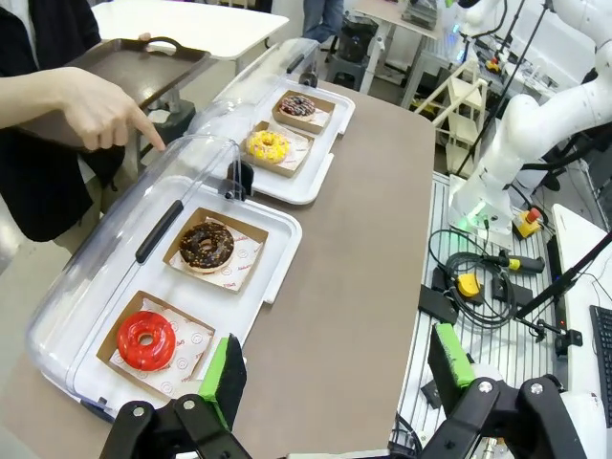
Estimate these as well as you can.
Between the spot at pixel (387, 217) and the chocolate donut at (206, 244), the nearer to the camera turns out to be the chocolate donut at (206, 244).
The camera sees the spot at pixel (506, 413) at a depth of 8 cm.
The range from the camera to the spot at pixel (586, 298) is 79 cm.
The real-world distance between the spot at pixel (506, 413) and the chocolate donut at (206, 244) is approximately 54 cm.
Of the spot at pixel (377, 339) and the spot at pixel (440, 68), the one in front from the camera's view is the spot at pixel (377, 339).
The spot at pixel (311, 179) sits 73 cm from the camera.
